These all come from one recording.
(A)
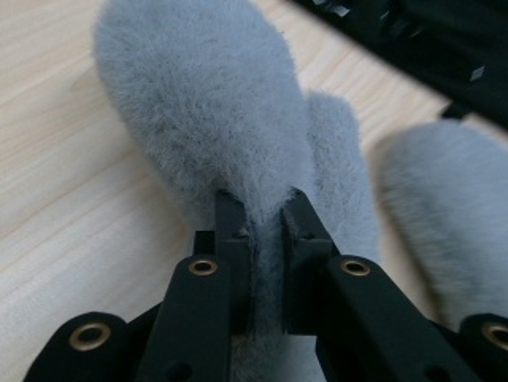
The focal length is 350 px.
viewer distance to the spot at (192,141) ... 10.3 centimetres.
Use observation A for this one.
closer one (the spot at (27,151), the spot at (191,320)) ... The spot at (191,320).
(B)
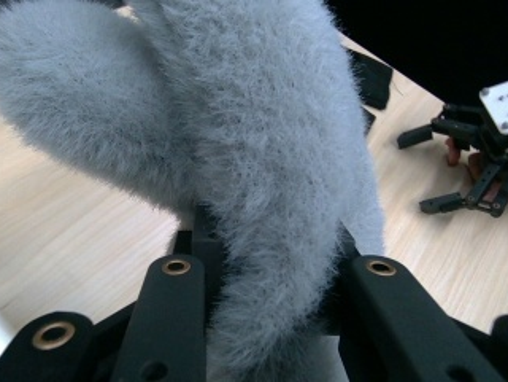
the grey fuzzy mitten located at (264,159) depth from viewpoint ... 7.7 centimetres.
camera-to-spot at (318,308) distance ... 8.0 centimetres.
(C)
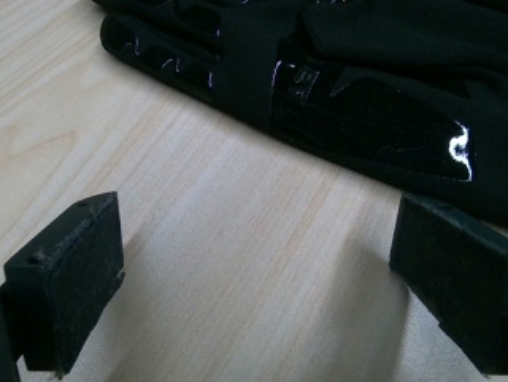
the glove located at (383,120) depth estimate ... 10.9 centimetres.
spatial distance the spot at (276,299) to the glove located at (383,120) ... 6.3 centimetres.
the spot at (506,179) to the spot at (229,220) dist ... 8.0 centimetres.
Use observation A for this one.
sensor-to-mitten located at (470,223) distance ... 15.9 centimetres.
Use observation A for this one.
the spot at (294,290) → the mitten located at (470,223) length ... 11.7 centimetres.
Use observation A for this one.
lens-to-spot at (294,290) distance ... 8.1 centimetres.
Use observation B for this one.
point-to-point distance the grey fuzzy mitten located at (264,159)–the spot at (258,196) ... 0.8 centimetres.
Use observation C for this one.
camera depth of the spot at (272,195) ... 11.7 centimetres.
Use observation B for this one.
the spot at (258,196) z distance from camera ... 7.8 centimetres.
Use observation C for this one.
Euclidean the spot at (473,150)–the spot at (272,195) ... 6.0 centimetres.
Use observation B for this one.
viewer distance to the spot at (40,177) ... 30.4 centimetres.
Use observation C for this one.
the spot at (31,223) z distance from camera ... 10.6 centimetres.
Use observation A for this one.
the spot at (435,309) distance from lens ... 16.9 centimetres.
